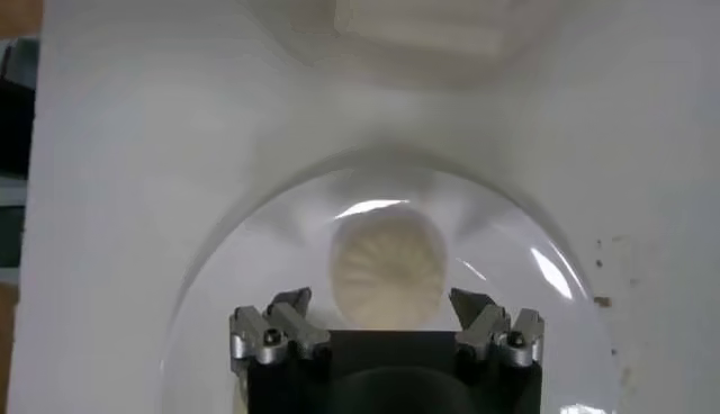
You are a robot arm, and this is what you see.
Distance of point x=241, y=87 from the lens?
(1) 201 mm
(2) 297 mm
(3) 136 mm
(2) 297 mm
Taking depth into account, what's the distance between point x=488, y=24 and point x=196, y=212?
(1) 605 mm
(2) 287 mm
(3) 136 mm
(2) 287 mm
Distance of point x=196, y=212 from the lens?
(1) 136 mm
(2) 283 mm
(2) 283 mm
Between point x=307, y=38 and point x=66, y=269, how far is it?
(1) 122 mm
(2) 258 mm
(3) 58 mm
(2) 258 mm
